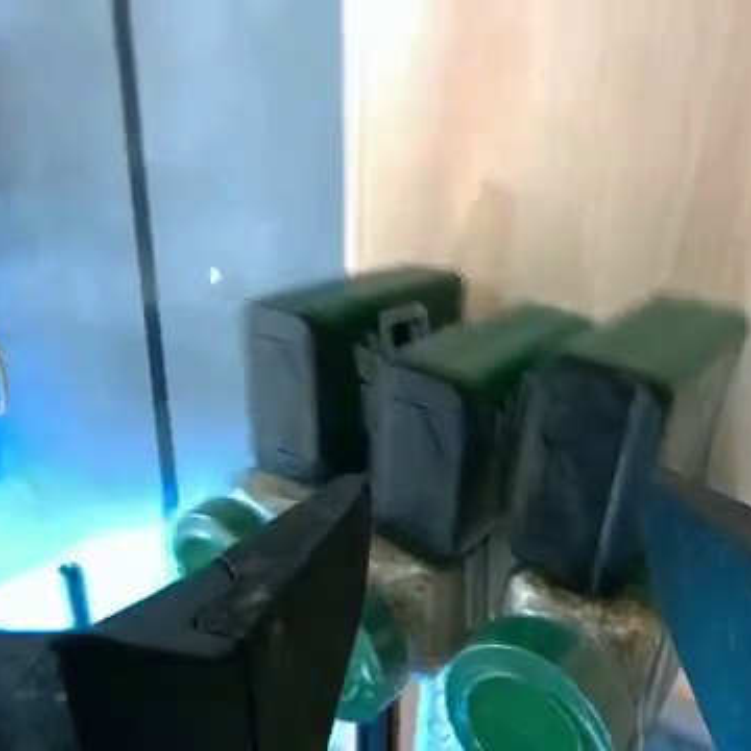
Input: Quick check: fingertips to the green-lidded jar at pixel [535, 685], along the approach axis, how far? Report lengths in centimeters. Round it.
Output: 2cm
